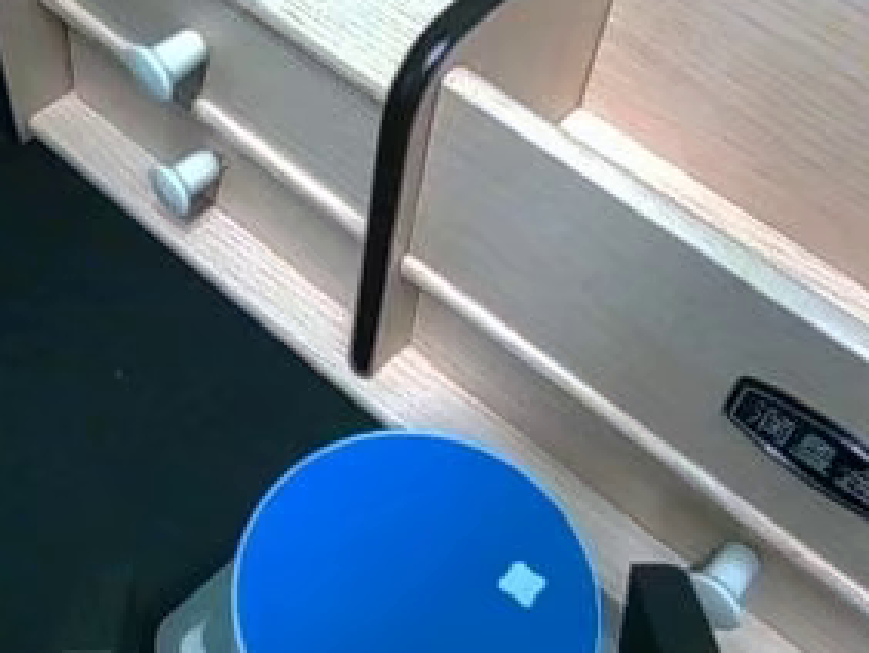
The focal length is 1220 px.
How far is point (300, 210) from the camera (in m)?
0.252
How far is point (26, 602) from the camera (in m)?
0.225
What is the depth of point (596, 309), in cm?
19.8
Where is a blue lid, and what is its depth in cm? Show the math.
Position in the image: (411, 586)
Endpoints: (235, 609), (599, 609)
Apparent size = 599 - 235 = 364 px
Physical size ≈ 5.2 cm
Depth = focal length × physical size / apparent size = 1220 × 5.2 / 364 = 17.4 cm
